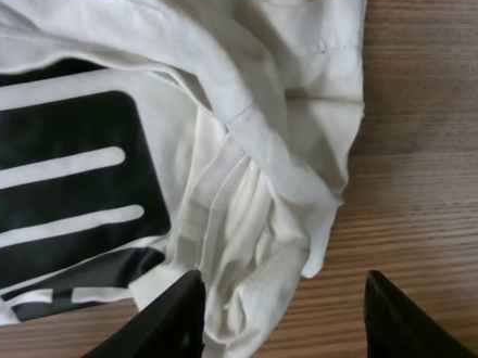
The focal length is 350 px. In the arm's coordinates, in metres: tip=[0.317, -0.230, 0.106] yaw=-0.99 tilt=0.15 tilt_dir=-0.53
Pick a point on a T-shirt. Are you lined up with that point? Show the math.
T-shirt: pixel (150, 87)
Spot straight below the gripper: (264, 175)
Error right in the picture ≈ -0.054 m
Error up in the picture ≈ 0.037 m
Picture right, in the arm's axes = (cos(yaw), sin(yaw)) = (cos(-0.99), sin(-0.99)) = (0.549, -0.836)
Picture up, in the arm's axes = (-sin(yaw), cos(yaw)) = (0.836, 0.549)
Move = error right × picture right + error up × picture up = -0.054 × (0.549, -0.836) + 0.037 × (0.836, 0.549) = (0.001, 0.065) m
Goal = tip + move = (0.317, -0.230) + (0.001, 0.065) = (0.318, -0.165) m
Length of the move = √(0.001² + 0.065²) = 0.065 m
Lined up (within 0.02 m)? 0.065 ≥ 0.02, so no
